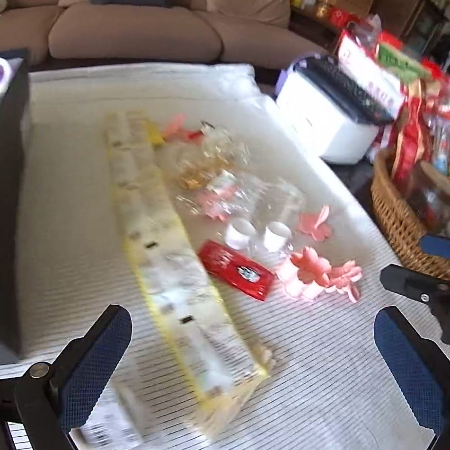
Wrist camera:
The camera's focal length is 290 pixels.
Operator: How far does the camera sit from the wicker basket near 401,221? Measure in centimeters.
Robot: Around 34.5 centimeters.
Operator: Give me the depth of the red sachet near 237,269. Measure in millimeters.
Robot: Depth: 272 millimeters.
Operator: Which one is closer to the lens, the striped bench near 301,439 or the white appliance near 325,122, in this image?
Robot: Looks like the striped bench.
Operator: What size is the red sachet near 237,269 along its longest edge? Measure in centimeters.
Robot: I'd say 7.8 centimeters.
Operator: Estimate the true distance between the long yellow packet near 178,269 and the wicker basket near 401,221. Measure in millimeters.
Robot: Looks like 279 millimeters.
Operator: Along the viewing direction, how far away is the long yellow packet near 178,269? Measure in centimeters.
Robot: It's 24.5 centimeters away.
